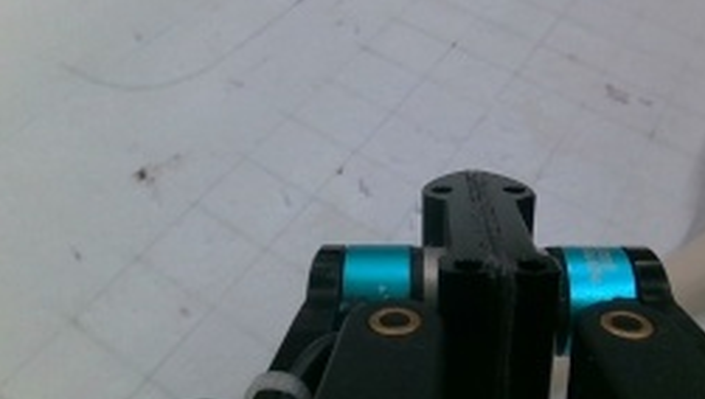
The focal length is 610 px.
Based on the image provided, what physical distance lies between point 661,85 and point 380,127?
0.098m

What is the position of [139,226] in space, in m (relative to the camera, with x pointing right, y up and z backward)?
(-0.054, -0.007, -0.161)

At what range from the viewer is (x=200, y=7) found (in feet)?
0.705

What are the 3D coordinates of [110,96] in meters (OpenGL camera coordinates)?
(-0.071, 0.030, -0.188)

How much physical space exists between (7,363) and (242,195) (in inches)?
2.53

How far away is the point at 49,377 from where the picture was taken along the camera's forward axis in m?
0.137

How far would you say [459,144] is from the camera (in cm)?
17.8

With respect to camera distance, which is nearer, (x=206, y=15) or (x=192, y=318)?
(x=192, y=318)

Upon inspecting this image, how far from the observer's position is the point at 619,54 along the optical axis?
204 millimetres

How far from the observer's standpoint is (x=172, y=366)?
5.44 inches

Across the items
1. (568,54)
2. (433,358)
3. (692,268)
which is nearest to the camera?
(433,358)

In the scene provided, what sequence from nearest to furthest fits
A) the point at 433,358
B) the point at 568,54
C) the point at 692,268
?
the point at 433,358, the point at 692,268, the point at 568,54

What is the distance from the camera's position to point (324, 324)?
73 mm

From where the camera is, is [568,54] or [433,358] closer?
[433,358]

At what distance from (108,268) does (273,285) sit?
0.040 metres

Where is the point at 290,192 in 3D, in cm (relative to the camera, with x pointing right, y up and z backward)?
(-1.6, 0.2, -16.7)

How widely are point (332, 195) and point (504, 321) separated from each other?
3.96 inches

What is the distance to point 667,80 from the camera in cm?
19.7

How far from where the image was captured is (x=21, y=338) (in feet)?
0.467

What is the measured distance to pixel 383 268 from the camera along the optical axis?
7.5 centimetres

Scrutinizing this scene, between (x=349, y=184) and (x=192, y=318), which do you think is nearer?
(x=192, y=318)

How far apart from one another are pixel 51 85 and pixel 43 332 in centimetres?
8.2
